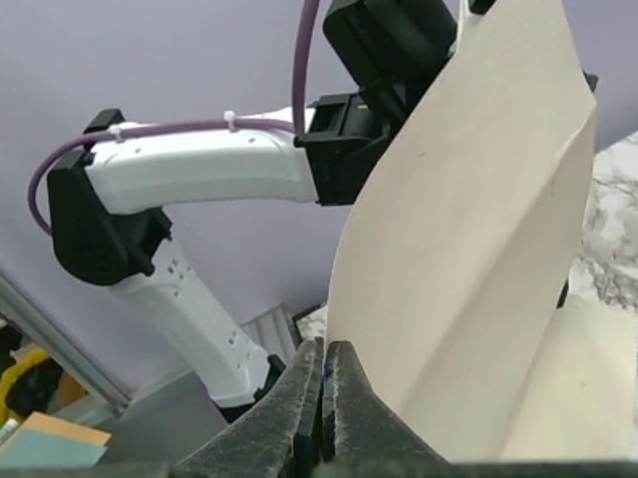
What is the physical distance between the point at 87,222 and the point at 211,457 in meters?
0.478

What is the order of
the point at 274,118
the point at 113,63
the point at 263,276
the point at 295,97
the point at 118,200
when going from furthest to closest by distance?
the point at 263,276 > the point at 113,63 > the point at 118,200 > the point at 274,118 > the point at 295,97

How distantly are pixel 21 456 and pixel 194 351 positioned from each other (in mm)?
554

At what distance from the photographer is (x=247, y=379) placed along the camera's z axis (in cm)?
66.5

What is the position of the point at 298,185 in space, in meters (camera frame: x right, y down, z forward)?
(-0.014, -0.039, 0.475)

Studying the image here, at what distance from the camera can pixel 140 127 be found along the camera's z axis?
513 millimetres

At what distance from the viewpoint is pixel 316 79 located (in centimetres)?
86.4

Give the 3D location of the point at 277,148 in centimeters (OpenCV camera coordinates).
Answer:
(-2.9, -6.5, 46.3)

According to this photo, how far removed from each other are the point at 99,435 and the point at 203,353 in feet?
1.452

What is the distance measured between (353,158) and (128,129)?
0.193 m

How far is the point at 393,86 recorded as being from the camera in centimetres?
41.7

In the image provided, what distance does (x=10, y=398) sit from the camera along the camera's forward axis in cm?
246.3

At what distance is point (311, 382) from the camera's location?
0.112 meters

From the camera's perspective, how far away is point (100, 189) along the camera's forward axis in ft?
1.682

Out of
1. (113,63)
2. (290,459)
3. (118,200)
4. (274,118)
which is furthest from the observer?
(113,63)

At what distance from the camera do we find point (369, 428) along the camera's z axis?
0.290ft

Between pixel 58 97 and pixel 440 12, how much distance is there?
22.41 inches

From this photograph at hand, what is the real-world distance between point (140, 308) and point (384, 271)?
49.5 cm

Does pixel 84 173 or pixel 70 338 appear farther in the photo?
pixel 70 338

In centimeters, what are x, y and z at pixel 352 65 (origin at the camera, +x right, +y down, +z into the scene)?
(2.2, -11.3, 41.6)

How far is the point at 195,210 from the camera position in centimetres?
91.7

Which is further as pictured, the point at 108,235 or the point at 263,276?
the point at 263,276

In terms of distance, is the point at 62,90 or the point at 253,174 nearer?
the point at 253,174
